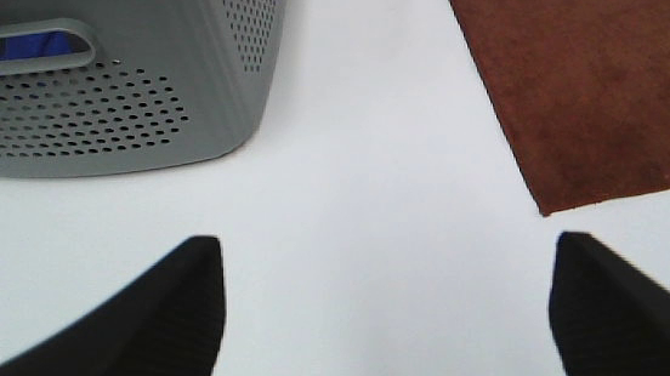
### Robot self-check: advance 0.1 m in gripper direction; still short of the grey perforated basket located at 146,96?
yes

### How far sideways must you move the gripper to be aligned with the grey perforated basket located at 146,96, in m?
Roughly 0.152 m to the left for the grey perforated basket located at 146,96.

